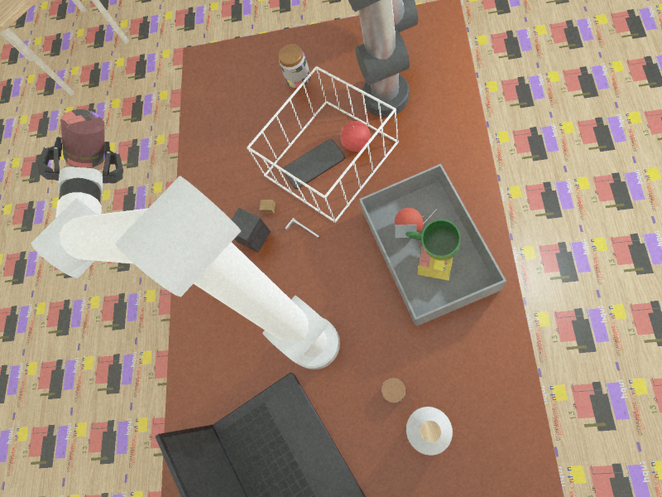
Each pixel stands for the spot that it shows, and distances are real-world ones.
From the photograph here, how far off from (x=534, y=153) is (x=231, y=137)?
122.9 cm

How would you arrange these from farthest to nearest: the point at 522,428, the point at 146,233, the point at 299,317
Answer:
the point at 522,428
the point at 299,317
the point at 146,233

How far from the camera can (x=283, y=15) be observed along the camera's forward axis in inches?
93.87

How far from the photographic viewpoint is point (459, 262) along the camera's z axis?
1.10 m

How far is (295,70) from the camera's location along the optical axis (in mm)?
1267

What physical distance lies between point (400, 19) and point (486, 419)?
91.6 cm

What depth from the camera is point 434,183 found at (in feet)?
3.84

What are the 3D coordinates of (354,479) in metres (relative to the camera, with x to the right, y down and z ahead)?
(0.047, 0.459, 0.977)

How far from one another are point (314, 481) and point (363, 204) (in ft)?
1.93

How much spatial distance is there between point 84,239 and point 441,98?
0.93 m

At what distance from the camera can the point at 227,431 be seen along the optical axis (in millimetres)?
1047

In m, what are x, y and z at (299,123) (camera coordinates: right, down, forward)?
(-0.081, -0.317, 1.251)

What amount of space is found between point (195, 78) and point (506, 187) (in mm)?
1198

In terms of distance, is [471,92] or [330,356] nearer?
[330,356]

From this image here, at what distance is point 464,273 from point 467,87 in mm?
495

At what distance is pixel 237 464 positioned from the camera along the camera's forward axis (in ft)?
3.35

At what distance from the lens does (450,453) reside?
973 millimetres

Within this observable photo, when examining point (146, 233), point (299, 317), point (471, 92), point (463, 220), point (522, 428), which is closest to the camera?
point (146, 233)

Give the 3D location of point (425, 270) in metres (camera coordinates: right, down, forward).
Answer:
(0.206, 0.048, 1.069)

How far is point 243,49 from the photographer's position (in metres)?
1.42

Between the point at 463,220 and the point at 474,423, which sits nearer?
the point at 474,423

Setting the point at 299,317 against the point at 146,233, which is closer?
the point at 146,233

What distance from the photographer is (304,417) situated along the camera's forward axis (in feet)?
3.38
